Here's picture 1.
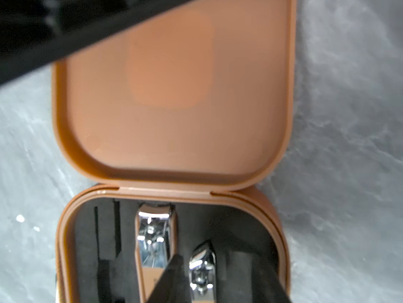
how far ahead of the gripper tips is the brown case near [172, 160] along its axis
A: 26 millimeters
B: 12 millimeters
A
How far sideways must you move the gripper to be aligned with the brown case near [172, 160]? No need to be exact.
15 millimeters to the left.
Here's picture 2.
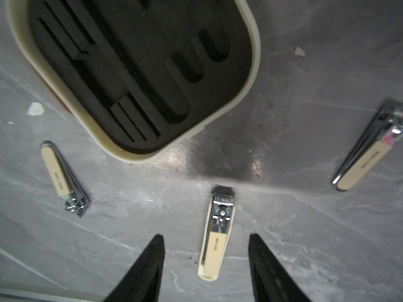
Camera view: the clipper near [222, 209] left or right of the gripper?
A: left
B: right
B
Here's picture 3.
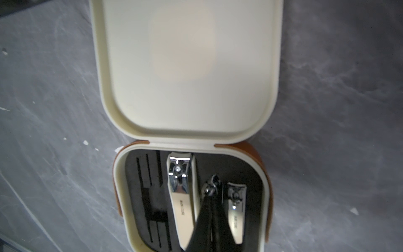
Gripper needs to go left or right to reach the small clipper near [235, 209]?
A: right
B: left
A
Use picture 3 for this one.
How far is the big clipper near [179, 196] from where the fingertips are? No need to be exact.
20 millimeters.
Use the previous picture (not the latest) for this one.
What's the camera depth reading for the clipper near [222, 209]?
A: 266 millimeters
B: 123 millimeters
B
